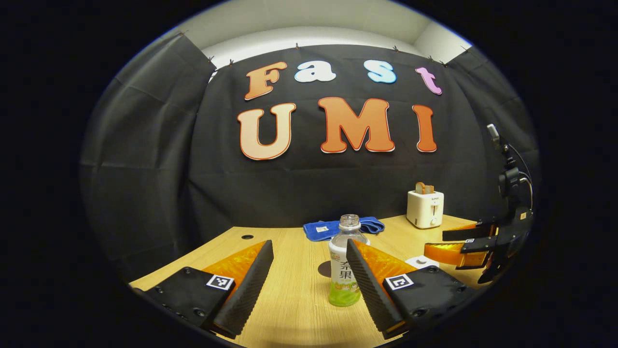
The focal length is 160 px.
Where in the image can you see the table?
[294,309]

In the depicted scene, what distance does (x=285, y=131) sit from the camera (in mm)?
722

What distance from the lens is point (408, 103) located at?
0.68 metres

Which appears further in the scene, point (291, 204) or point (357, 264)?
point (291, 204)

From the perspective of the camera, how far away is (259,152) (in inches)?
28.72

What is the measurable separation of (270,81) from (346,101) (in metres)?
0.49

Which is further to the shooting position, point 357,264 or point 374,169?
point 374,169

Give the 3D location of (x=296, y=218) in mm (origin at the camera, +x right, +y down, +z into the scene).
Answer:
(-59, 230, 735)

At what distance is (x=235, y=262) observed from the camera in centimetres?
9.3

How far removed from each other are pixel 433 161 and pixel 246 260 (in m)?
0.98

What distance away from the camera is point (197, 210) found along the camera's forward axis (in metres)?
0.74

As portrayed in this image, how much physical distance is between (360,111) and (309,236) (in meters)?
0.72

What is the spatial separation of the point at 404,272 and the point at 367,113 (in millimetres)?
799

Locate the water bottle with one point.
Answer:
[344,270]

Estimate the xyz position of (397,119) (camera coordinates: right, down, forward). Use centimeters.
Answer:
(48.4, -35.4, 68.6)

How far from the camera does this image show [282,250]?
19.34 inches

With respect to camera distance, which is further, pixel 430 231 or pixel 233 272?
pixel 430 231

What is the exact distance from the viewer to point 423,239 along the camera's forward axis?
0.41m

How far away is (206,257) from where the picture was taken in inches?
14.72
